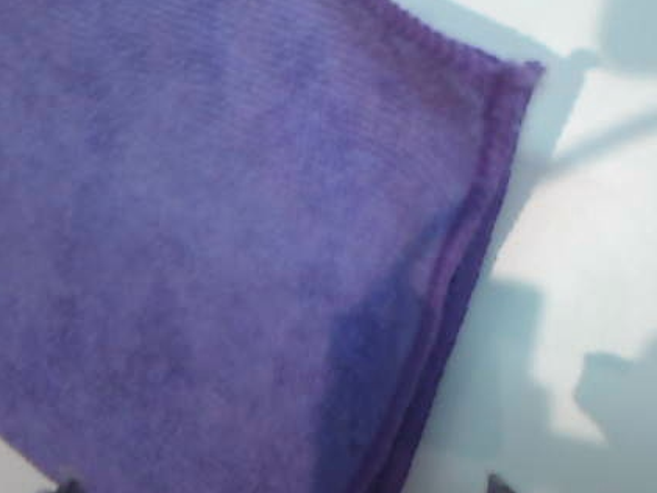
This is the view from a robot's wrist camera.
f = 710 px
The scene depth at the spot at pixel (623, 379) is 0.14 metres.
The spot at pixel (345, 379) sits 0.16 metres from the camera.
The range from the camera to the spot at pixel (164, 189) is 0.17 metres.
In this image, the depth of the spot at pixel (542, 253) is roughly 0.14 metres.
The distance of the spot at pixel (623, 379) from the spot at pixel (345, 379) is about 0.06 metres.
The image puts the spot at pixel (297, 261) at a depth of 0.16 metres.
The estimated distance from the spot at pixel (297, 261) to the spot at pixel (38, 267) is 0.08 metres.
